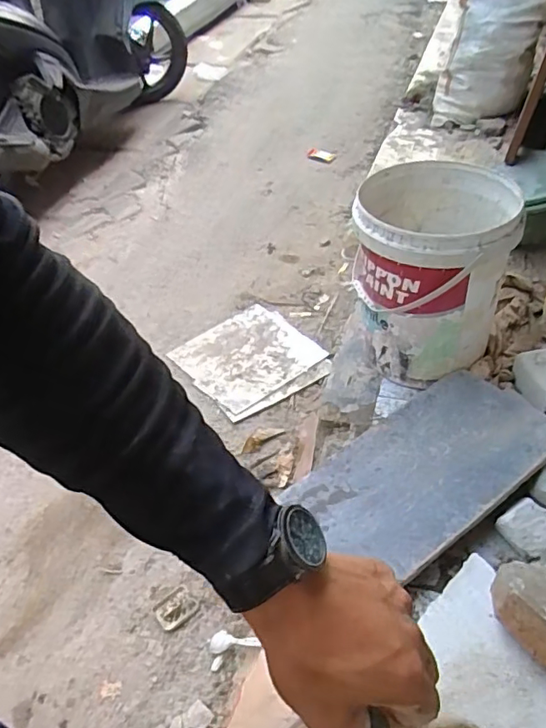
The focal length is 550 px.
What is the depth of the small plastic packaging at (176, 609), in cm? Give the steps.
Opposite edges: (162, 630), (198, 597)
Physical size ≈ 8.5 cm
Size in the image = √((198 − 162)² + (630 − 597)²) = 49 px
Distance from the camera = focal length × physical size / size in the image = 550 × 8.5 / 49 = 95.4 cm
